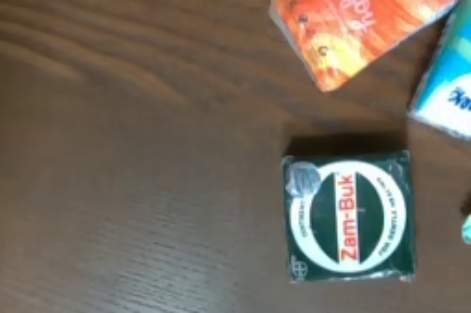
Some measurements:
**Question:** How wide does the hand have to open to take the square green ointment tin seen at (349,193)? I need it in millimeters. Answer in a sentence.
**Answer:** To fit around the square green ointment tin seen at (349,193), the fingers should spread 60 millimeters.

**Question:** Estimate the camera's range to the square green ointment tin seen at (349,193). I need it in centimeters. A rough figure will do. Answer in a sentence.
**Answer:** The z-distance from the camera to the square green ointment tin seen at (349,193) is 29 centimeters.

